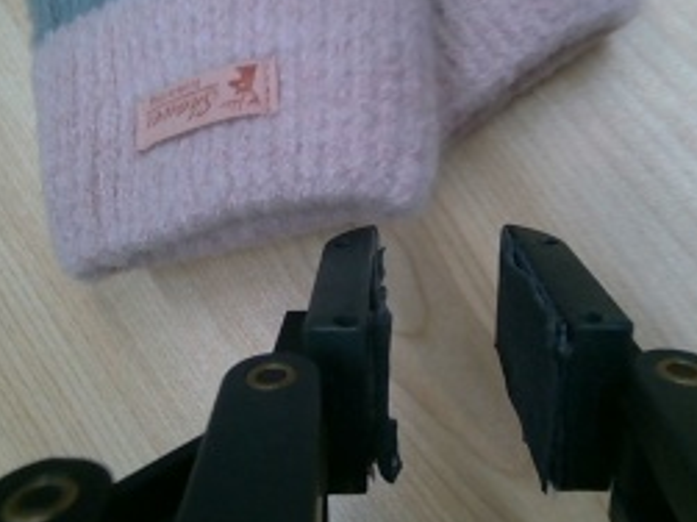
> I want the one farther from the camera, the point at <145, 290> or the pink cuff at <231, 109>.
The point at <145, 290>.
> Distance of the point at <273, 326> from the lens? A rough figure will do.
13 cm.
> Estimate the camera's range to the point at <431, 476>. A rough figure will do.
13 cm.
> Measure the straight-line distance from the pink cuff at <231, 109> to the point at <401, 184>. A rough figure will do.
3 cm.
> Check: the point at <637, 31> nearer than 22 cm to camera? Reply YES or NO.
YES.
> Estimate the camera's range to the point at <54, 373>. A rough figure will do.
14 cm.
